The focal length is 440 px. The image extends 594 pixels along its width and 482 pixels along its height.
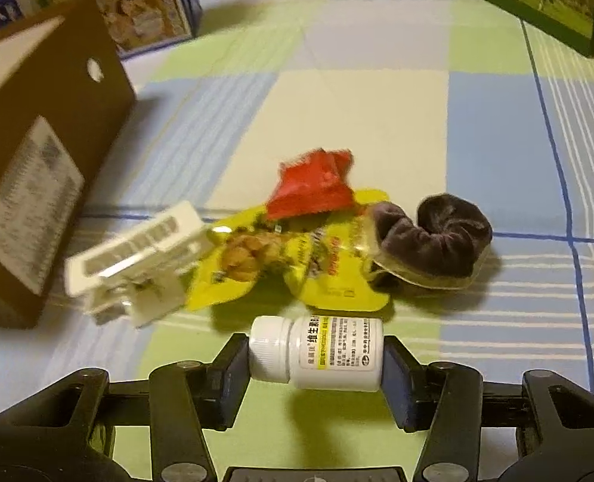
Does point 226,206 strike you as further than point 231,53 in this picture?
No

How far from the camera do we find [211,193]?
0.951ft

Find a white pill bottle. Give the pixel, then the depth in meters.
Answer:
[317,353], 0.129 meters

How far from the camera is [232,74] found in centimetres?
38.9

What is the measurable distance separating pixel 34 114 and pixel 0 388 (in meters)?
0.174

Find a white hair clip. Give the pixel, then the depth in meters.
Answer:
(137, 265), 0.224 meters

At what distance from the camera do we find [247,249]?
0.750 feet

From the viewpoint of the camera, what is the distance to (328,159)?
25.9cm

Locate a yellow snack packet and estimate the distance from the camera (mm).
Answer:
(286, 262), 222 mm

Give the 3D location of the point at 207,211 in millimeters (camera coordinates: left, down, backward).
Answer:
(56, -18, -279)

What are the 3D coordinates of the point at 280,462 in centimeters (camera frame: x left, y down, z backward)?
(0.8, 9.5, -17.5)

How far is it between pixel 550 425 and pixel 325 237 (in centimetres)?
18.4

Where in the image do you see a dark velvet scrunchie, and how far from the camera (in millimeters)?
(426, 241), 191 millimeters

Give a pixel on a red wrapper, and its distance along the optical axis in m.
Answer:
(313, 182), 0.242 m

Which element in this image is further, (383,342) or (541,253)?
(541,253)

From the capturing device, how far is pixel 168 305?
236 mm

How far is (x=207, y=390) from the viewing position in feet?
0.312

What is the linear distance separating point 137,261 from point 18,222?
8.9 cm

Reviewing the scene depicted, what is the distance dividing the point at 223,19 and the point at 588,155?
42.3 centimetres

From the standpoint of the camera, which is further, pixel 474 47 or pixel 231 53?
pixel 231 53

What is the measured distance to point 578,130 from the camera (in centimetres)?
26.8

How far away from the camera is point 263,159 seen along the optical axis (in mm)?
302
